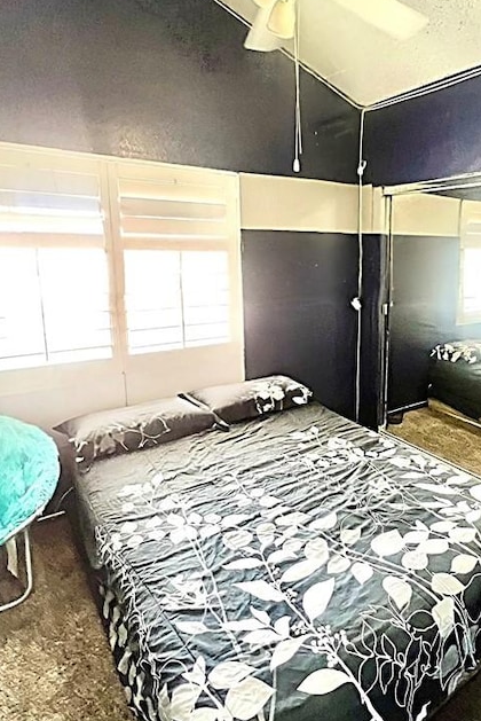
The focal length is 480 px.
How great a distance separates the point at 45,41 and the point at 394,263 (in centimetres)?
251

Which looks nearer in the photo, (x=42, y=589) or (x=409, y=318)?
(x=42, y=589)

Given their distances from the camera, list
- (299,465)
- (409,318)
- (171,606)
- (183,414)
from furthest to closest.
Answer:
(409,318)
(183,414)
(299,465)
(171,606)

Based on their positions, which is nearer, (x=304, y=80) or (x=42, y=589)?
(x=42, y=589)

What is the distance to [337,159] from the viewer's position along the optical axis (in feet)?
10.9

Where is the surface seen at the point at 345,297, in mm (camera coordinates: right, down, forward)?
(813, -492, 3593)

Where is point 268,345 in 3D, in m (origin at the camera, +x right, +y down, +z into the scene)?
(0.21, -0.11, 3.34)

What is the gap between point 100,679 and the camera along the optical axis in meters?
1.83

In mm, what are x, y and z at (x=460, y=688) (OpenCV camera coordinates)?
(727, 1064, 1591)

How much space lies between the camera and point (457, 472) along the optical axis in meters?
2.09

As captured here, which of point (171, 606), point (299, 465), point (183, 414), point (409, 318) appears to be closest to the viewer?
point (171, 606)

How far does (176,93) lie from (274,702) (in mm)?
2811

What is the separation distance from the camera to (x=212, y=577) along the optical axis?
1592 millimetres

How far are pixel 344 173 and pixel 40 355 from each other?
2.35m

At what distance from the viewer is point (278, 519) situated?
6.03 ft

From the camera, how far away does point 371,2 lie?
61.8 inches

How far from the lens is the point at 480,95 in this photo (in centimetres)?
248

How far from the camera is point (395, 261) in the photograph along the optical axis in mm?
3443

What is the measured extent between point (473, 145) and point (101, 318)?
2351 mm

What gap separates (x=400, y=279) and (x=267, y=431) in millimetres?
1668

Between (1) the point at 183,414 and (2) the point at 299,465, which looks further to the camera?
(1) the point at 183,414

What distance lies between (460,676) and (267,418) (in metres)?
1.60

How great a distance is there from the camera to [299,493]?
2001mm
